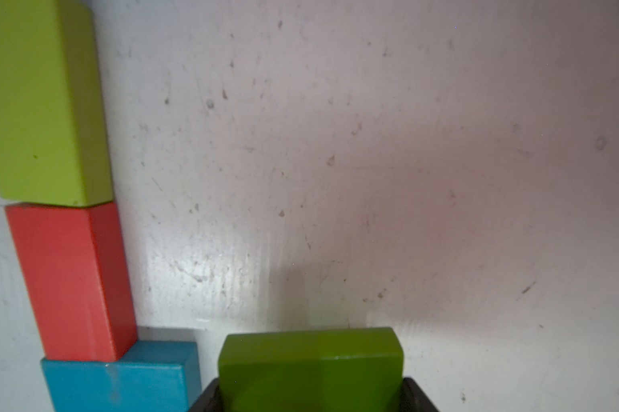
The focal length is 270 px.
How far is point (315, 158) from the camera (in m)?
0.103
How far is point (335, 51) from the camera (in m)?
0.093
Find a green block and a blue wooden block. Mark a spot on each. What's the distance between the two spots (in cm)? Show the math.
Green block: at (297, 381), depth ≈ 8.9 cm
Blue wooden block: at (147, 385), depth ≈ 11.7 cm
Gap in the image plane ≈ 6.9 cm
Depth gap = 11.7 - 8.9 = 2.8 cm
Total distance = √(gap in the image plane² + depth gap²) = √(6.9² + 2.8²) = 7.4 cm
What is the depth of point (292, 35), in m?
0.092
